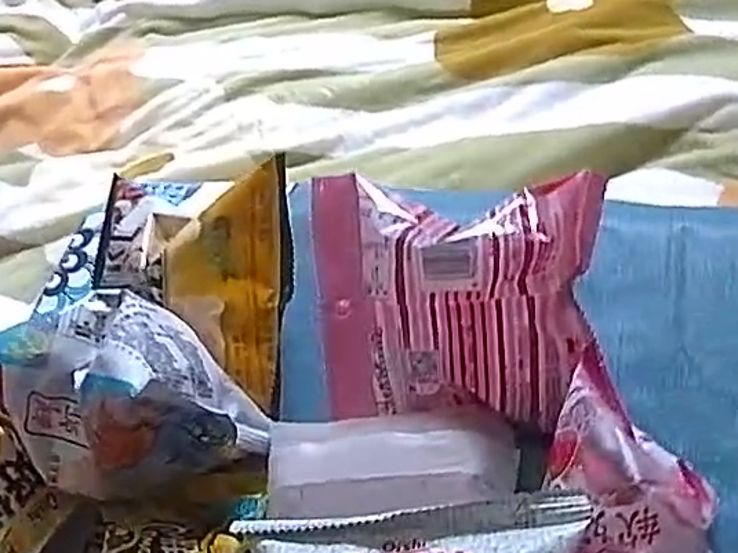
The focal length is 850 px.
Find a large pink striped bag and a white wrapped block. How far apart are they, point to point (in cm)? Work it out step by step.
Large pink striped bag: pixel (440, 299), depth ≈ 29.9 cm
White wrapped block: pixel (378, 472), depth ≈ 28.9 cm
Offset across the image ≈ 6.3 cm
Depth offset = 29.9 − 28.9 = 1.0 cm
Total distance = √(offset across the image² + depth offset²) = √(6.3² + 1.0²) = 6.4 cm
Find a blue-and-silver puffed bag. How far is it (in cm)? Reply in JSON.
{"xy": [109, 410], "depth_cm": 27.0}
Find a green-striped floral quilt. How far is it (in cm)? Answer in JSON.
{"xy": [371, 3], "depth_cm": 84.4}
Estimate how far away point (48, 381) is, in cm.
29.9
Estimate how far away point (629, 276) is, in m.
0.363
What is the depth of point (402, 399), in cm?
31.5
